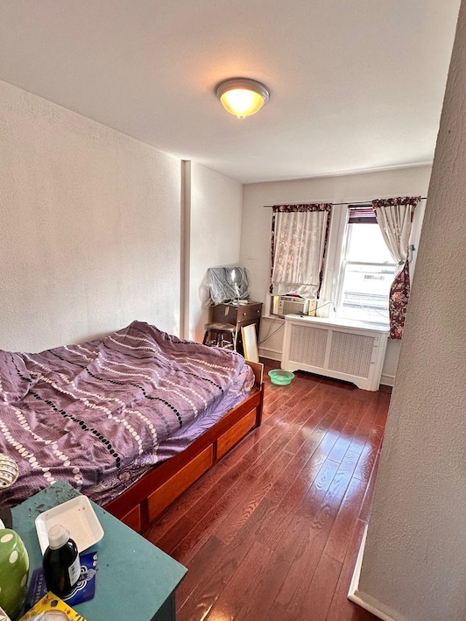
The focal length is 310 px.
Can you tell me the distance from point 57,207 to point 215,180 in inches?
77.9

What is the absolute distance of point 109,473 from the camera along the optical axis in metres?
1.30

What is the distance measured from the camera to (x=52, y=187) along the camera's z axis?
234 cm

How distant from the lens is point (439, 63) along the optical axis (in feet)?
5.37

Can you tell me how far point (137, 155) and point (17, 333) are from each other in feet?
6.04

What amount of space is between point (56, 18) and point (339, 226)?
3.05m

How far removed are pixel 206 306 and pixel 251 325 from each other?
65 centimetres

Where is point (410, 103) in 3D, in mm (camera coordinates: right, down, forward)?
(1108, -1279, 2038)

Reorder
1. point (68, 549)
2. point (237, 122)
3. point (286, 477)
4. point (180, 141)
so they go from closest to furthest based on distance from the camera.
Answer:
point (68, 549) → point (286, 477) → point (237, 122) → point (180, 141)

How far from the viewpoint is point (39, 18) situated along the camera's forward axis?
148 centimetres

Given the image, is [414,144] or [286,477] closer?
[286,477]

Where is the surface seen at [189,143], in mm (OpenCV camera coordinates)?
(-384, -1469, 2879)

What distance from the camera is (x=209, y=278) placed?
3.91 m

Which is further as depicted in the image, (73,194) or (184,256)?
(184,256)

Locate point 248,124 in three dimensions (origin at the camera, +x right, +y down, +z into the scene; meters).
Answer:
(0.11, -1.36, 2.41)

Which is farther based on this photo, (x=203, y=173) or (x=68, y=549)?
(x=203, y=173)

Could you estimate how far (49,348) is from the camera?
2.42 m

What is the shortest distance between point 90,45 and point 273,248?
112 inches

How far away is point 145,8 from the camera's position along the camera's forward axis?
139 cm

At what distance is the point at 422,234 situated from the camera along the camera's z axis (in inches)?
39.1

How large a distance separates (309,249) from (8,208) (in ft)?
9.91

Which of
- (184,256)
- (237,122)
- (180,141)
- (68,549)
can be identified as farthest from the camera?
(184,256)

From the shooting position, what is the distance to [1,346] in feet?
6.94
